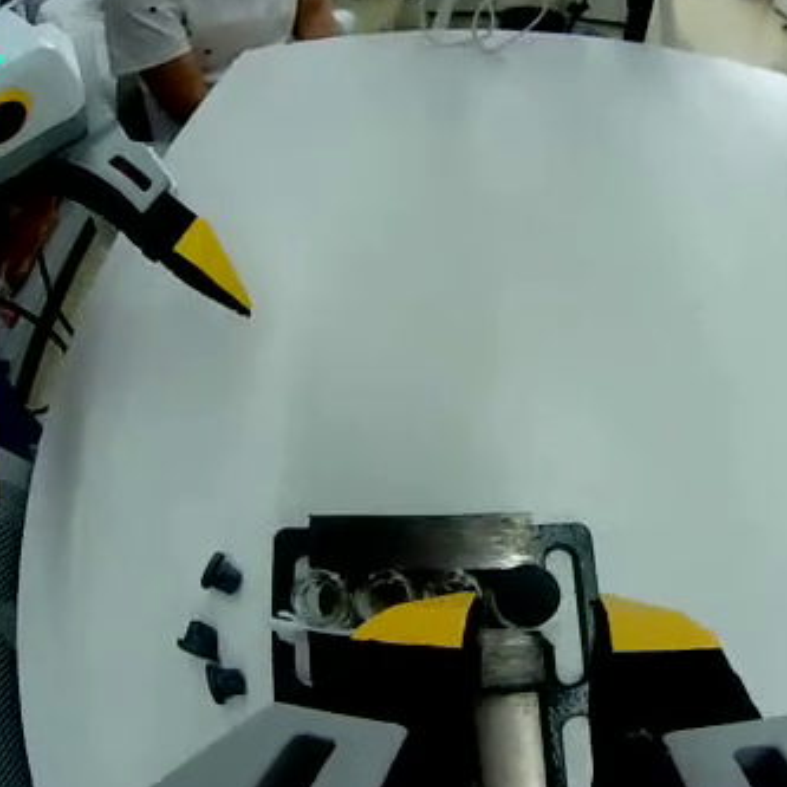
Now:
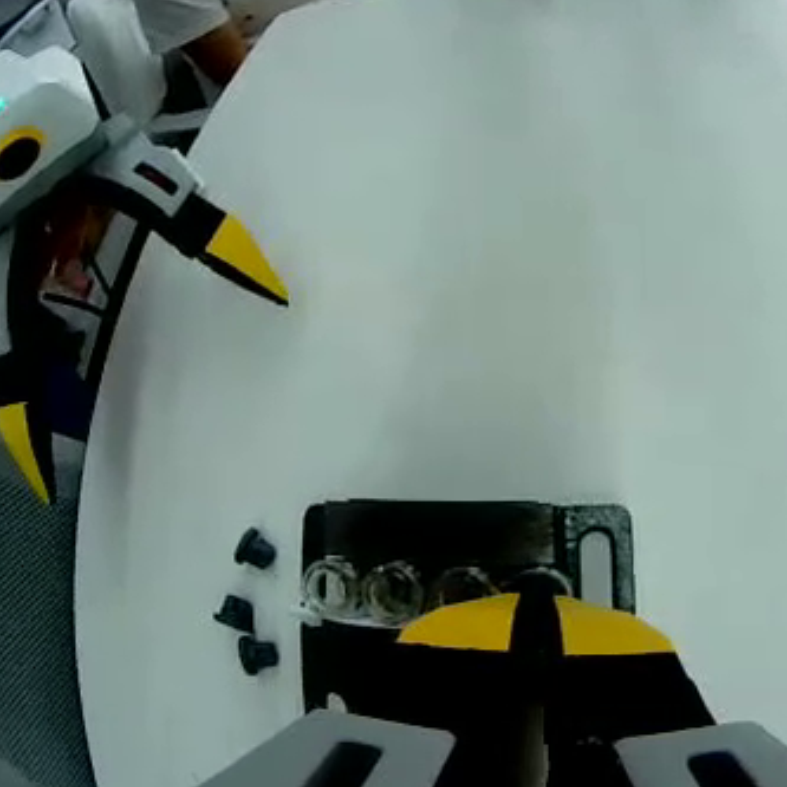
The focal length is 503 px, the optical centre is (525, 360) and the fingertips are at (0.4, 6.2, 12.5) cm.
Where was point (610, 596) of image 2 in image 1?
[577, 608]
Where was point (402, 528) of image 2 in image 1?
[382, 541]
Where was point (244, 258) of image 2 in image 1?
[211, 263]
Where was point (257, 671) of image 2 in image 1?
[226, 699]
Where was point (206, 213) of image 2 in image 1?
[177, 213]
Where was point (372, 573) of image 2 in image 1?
[362, 582]
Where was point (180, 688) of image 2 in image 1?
[140, 718]
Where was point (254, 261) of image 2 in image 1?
[220, 266]
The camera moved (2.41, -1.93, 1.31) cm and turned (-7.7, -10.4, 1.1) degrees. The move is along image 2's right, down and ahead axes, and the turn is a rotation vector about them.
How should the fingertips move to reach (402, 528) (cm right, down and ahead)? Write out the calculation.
In image 1: (382, 541)
Lens distortion: significant, but it mostly cancels in the depth
Without the rotation = (382, 541) rotated by (7.7, 10.4, -1.1) degrees = (483, 465)
Shift in x = 483 - 402 = 81 px
Pixels from centre = 483 - 525 = -42 px
Depth = (focal length · move right - pixels from centre · move ahead) / shift = (503 · 2.41 - (-42) · 1.31) / 81 = (1212.23 - (-55.02)) / 81 = 1267.25 / 81 = 15.6 cm
Right of the camera ≈ -4.1 cm
Down from the camera ≈ 5.5 cm
Offset = (right, down, depth) - fingertips = (-4.1, 5.5, 15.6) - (0.4, 6.2, 12.5) = (-4.5, -0.7, 3.1) cm
Would the fingertips close on that exact spot? no
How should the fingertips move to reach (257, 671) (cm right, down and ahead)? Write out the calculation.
In image 1: (226, 699)
Lens distortion: too large to triangulate
Depth by eye ≈ 16.7 cm
Right of the camera ≈ -11.8 cm
Down from the camera ≈ 13.7 cm
Offset = (right, down, depth) - fingertips = (-11.8, 13.7, 16.7) - (0.4, 6.2, 12.5) = (-12.2, 7.5, 4.2) cm
Would the fingertips close on that exact spot? no
